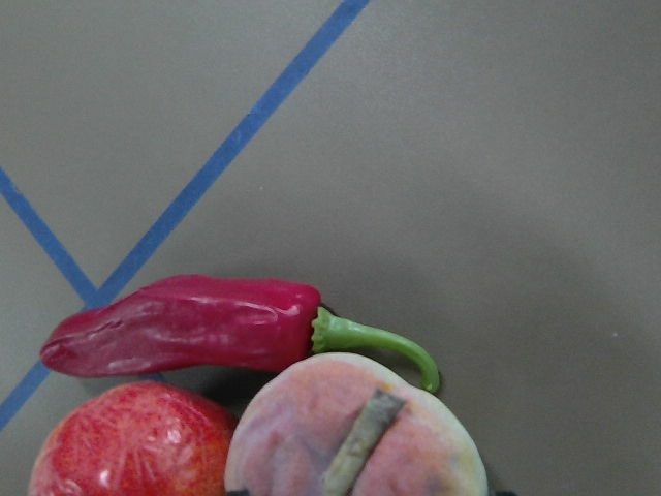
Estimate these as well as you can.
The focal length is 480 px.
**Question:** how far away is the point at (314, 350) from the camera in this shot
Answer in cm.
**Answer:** 17.9 centimetres.

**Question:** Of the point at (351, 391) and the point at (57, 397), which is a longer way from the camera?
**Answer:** The point at (57, 397).

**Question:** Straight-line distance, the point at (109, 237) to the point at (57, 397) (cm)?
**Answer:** 8.6 centimetres.

